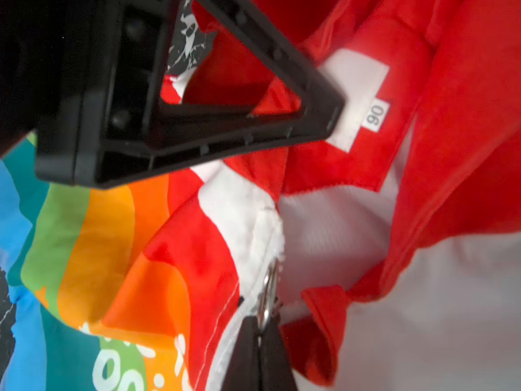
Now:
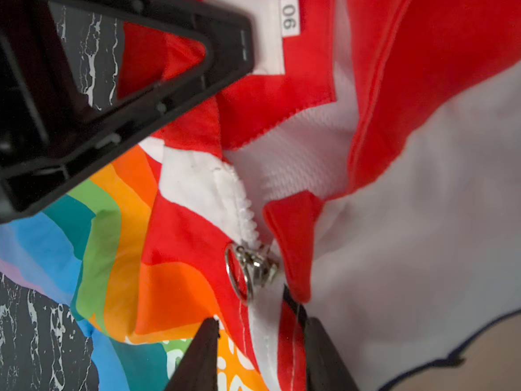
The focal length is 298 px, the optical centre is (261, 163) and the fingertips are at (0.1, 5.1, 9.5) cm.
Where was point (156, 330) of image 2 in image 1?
[120, 328]
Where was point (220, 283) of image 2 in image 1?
[202, 307]
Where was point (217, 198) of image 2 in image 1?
[248, 234]
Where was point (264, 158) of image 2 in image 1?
[305, 212]
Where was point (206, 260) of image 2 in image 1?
[204, 281]
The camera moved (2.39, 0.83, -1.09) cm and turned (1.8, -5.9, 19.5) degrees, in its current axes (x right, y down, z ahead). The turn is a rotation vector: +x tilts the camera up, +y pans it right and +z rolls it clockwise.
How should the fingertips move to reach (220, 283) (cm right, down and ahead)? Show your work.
Same point in image 1: (202, 307)
Lens distortion: small
Without the rotation = (202, 307) rotated by (-1.8, 5.9, -19.5) degrees = (285, 324)
Parallax in x = 285 - 220 = 65 px
Pixels from centre = 285 - 261 = 24 px
Depth = (focal length * move right - pixels from centre * move ahead) / parallax = (298 * 2.39 - 24 * (-1.09)) / 65 = (712.22 - (-26.16)) / 65 = 738.38 / 65 = 11.4 cm
Right of the camera ~ -1.6 cm
Down from the camera ~ 4.3 cm
From the fingertips = (right, down, depth) - fingertips = (-1.6, 4.3, 11.4) - (0.1, 5.1, 9.5) = (-1.7, -0.8, 1.9) cm
Between the fingers? no
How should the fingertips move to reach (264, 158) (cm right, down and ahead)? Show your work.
Same point in image 1: (305, 212)
Lens distortion: small
Without the rotation = (305, 212) rotated by (-1.8, 5.9, -19.5) degrees = (353, 199)
Parallax in x = 353 - 264 = 89 px
Pixels from centre = 353 - 261 = 92 px
Depth = (focal length * move right - pixels from centre * move ahead) / parallax = (298 * 2.39 - 92 * (-1.09)) / 89 = (712.22 - (-100.28)) / 89 = 812.5 / 89 = 9.1 cm
Right of the camera = (x - centre x) * depth / focal length = (264 - 261) * 9.1 / 298 = 0.1 cm
Down from the camera = (y - centre y) * depth / focal length = (158 - 163) * 9.1 / 298 = -0.2 cm
From the fingertips = (right, down, depth) - fingertips = (0.1, -0.2, 9.1) - (0.1, 5.1, 9.5) = (0.0, -5.3, -0.4) cm
Between the fingers? no
